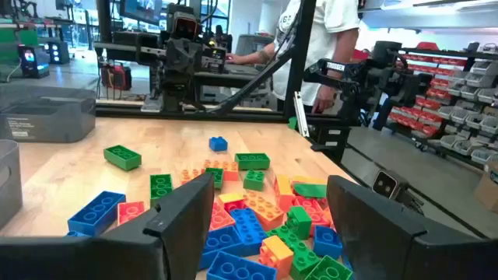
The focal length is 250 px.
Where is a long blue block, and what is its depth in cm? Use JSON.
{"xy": [251, 232], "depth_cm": 30.4}
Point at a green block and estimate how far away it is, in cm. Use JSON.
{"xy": [121, 156], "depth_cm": 43.9}
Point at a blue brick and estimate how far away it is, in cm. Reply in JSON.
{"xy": [96, 217], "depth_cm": 29.8}
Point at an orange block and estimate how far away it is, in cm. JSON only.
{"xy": [275, 253], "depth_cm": 26.7}
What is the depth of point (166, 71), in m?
0.641
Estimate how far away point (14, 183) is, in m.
0.308
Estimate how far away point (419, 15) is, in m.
3.840
